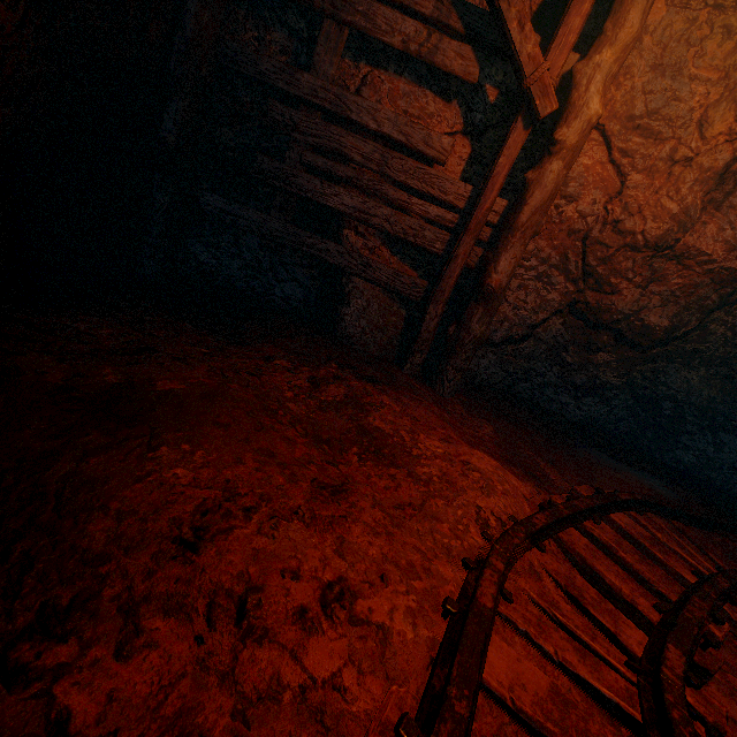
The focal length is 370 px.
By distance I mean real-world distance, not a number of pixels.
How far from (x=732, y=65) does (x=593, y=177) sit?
1.33 metres

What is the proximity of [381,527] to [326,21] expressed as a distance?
431 cm

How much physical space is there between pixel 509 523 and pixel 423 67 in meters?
4.21

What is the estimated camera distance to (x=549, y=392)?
5.24 meters

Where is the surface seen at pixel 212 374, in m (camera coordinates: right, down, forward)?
(-0.97, 0.04, 2.29)

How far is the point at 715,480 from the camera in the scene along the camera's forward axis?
197 inches

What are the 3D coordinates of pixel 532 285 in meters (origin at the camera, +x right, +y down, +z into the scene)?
(2.05, -1.05, 4.61)

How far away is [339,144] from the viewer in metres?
3.66

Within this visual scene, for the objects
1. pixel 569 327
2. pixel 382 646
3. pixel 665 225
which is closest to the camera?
pixel 382 646

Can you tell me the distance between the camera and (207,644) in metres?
1.04

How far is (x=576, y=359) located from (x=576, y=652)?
4.21m

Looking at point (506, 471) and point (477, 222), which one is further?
point (477, 222)

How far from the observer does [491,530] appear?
1.96 meters

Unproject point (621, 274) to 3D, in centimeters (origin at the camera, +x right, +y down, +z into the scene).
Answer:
(289, -107, 421)

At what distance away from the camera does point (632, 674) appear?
150 cm

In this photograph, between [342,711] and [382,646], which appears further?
[382,646]

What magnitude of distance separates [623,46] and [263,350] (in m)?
3.95

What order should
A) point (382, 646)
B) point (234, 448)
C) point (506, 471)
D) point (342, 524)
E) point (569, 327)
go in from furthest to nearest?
point (569, 327) → point (506, 471) → point (234, 448) → point (342, 524) → point (382, 646)

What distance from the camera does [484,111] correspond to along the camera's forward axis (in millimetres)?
3801

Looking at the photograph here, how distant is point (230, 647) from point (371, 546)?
61 cm

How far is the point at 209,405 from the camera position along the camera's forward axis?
75.4 inches

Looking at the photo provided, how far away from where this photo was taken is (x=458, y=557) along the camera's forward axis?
1.71m
